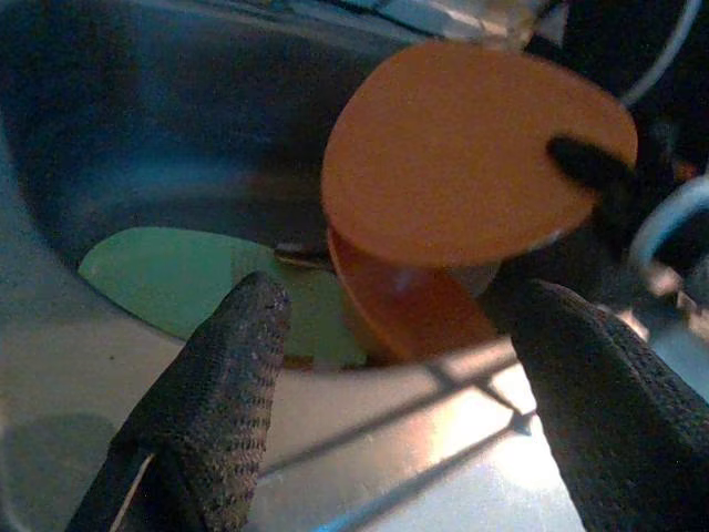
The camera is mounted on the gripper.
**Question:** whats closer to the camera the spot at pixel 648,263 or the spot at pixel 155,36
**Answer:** the spot at pixel 648,263

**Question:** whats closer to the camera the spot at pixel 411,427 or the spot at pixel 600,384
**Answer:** the spot at pixel 600,384

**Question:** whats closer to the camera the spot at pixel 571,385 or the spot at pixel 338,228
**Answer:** the spot at pixel 571,385

